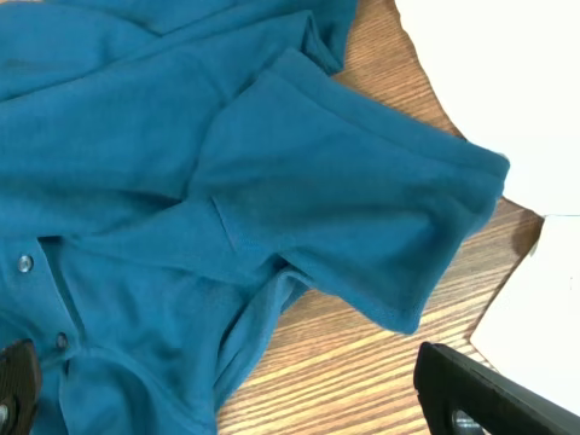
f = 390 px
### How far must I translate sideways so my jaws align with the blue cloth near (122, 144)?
Left 3.1 inches.

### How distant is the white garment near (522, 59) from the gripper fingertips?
11.0 inches.

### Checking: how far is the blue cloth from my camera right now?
10.7 inches.

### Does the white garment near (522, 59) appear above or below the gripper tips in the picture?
Above.

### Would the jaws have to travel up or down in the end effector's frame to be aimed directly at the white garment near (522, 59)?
Up.

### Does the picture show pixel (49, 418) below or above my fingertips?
Below.

